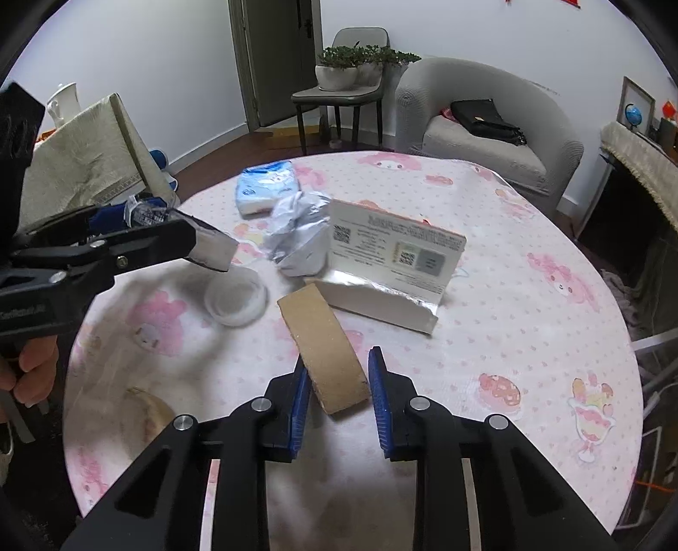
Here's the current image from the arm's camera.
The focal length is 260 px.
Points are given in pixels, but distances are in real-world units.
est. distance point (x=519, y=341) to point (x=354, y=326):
4.1 inches
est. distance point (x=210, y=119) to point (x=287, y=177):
83.1 inches
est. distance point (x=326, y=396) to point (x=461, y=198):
8.3 inches
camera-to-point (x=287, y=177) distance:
9.2 inches
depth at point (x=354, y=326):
5.8 inches
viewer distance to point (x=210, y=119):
65.9 inches
